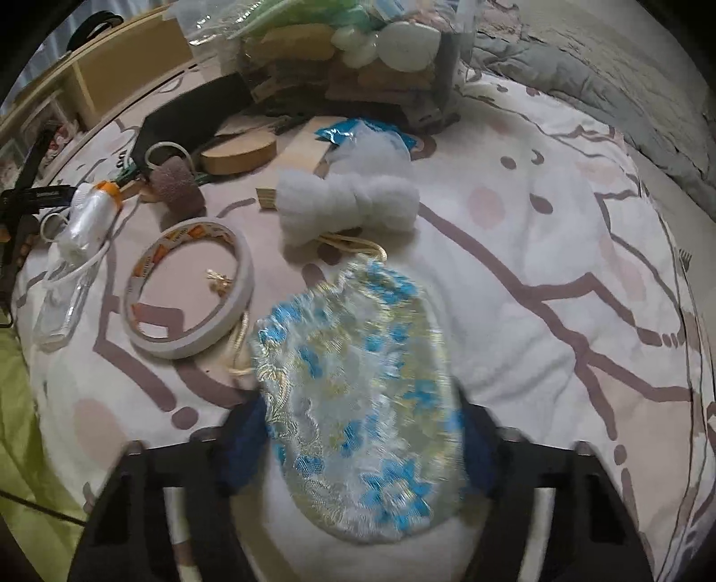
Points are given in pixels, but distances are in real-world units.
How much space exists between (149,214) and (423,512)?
27.1cm

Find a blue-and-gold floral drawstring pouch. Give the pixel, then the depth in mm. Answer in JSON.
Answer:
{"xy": [358, 403], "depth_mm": 98}

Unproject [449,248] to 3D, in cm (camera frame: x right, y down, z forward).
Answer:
(5.1, -3.4, 14.9)

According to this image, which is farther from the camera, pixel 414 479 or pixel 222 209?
pixel 222 209

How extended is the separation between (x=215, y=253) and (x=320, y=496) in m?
0.141

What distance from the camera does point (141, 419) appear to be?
97mm

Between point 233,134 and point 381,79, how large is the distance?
0.484ft

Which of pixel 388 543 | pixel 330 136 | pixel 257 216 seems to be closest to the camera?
pixel 388 543

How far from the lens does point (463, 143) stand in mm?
215

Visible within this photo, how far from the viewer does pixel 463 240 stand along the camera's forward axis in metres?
0.152

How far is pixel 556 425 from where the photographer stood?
0.322 feet

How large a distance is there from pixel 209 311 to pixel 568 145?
42.1cm

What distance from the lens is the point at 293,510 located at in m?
0.087

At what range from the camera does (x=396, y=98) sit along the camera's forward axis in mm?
209

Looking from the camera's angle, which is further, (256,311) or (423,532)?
(256,311)

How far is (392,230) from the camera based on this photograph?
150 mm

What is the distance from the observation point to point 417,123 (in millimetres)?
228

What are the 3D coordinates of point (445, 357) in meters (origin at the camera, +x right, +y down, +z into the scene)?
(0.033, 0.019, 0.103)
